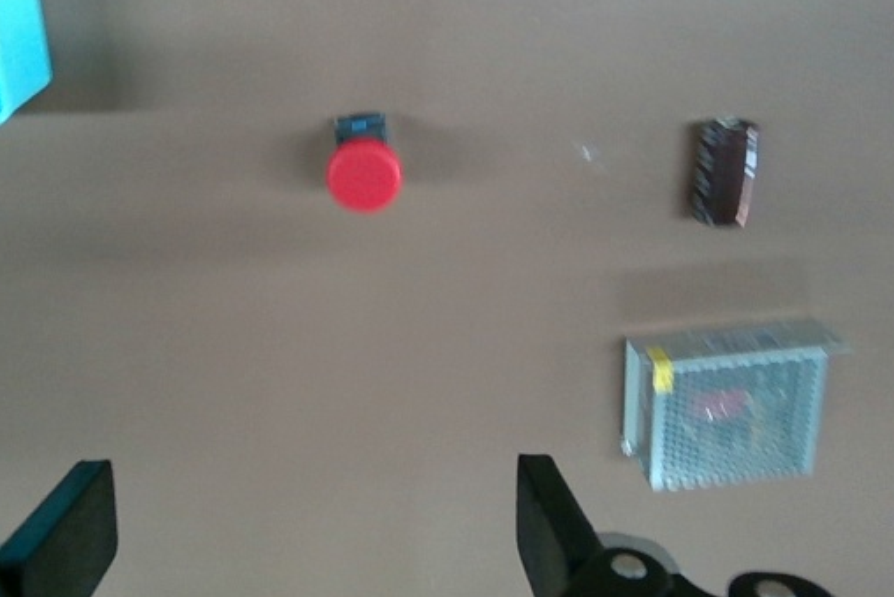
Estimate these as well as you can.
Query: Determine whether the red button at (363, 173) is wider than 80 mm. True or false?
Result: false
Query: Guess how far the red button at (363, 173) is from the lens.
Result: 34.6 cm
